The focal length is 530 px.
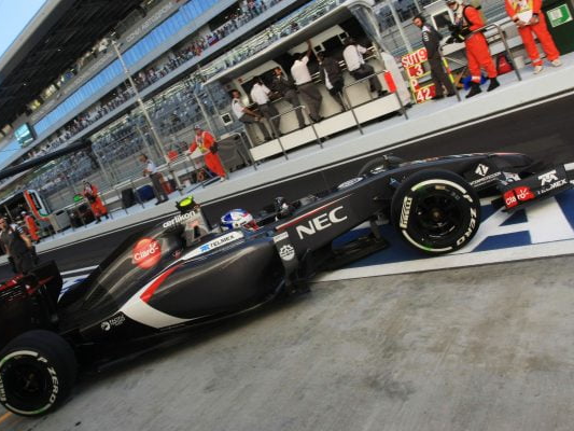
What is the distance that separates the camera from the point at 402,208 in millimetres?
4395

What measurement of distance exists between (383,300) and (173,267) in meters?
1.88

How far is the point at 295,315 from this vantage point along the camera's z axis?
4.64 m

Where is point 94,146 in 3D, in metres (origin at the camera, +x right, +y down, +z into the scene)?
(-7.74, -2.79, 20.98)

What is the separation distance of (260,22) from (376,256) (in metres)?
42.1

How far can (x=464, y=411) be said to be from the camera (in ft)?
8.63

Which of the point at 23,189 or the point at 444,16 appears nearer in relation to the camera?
the point at 444,16

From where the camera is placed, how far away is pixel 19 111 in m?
78.7

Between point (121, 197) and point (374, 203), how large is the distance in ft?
58.6

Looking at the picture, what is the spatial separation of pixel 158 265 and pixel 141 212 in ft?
43.1

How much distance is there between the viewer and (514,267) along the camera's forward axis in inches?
153

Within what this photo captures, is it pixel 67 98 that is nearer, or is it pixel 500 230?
pixel 500 230

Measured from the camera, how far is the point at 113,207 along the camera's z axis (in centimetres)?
2321

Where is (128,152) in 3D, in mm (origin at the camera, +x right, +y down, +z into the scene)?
(-5935, -2360, 19622)

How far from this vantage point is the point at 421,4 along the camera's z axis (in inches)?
650

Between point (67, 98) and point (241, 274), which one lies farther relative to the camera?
point (67, 98)

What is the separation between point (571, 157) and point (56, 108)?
76.0m

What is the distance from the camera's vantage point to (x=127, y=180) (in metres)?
20.8

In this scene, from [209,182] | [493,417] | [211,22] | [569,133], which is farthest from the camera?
[211,22]

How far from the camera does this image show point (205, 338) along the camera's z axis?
4.95m

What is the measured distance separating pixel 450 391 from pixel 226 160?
1420 cm

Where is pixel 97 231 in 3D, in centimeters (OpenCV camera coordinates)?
(-703, 58, 1938)

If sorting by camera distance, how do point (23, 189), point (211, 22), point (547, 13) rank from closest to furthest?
point (547, 13)
point (23, 189)
point (211, 22)
